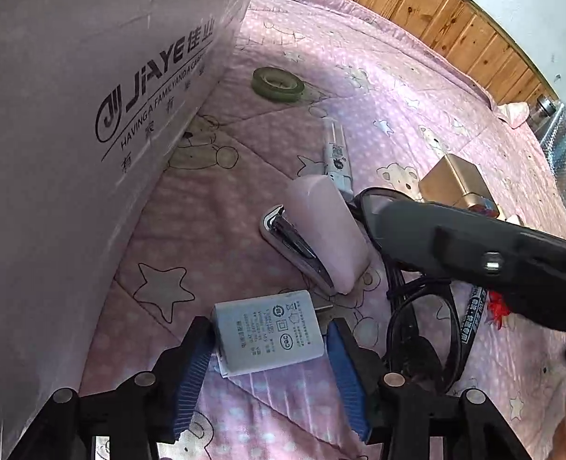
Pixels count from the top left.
<question>is the spot at x=355, y=251 closer than 0.3 m to the camera
A) No
B) Yes</question>
<answer>B</answer>
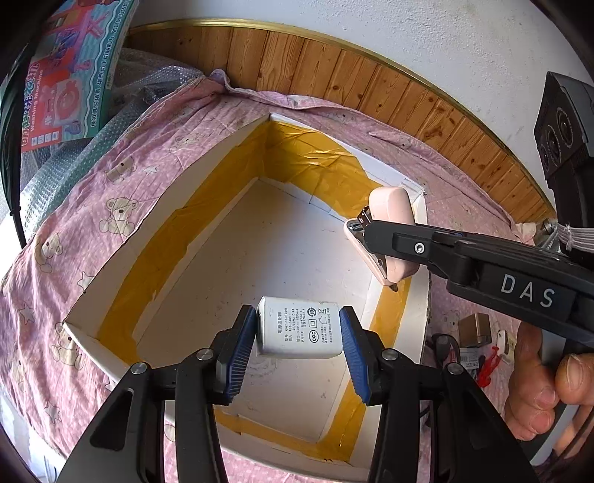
<question>is the spot at x=108, y=256 closer than 0.1 m to the camera
A) Yes
B) No</question>
<answer>B</answer>
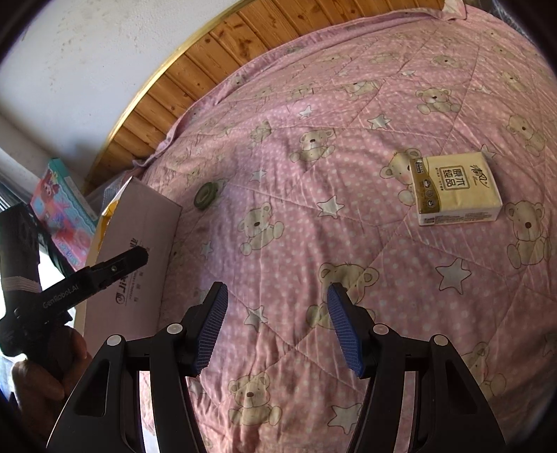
<question>is the spot at x=391, y=135 closer than 0.09 m to the camera
A) Yes
B) No</question>
<answer>B</answer>
